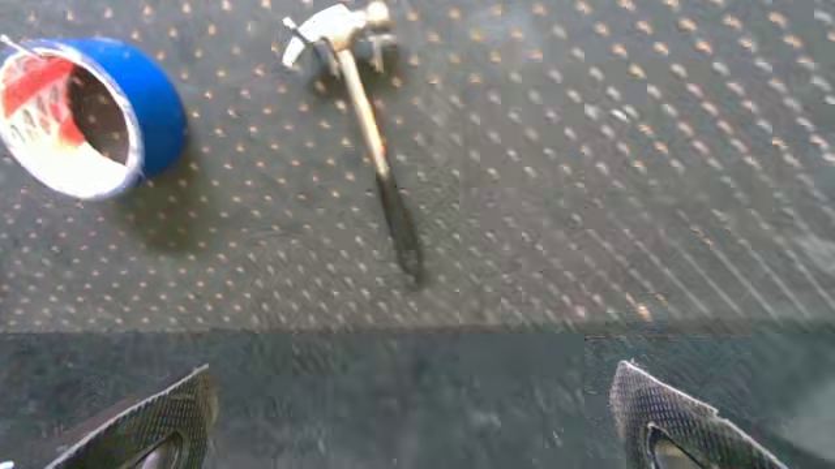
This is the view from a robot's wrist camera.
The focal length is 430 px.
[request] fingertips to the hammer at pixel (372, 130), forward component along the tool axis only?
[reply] roughly 20.9 cm
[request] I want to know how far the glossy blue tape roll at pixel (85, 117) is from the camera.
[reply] roughly 31.0 cm
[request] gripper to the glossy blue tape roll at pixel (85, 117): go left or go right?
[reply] left
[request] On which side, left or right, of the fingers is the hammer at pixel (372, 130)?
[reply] left
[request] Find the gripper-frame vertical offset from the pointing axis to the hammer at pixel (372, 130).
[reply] 0.3 cm up
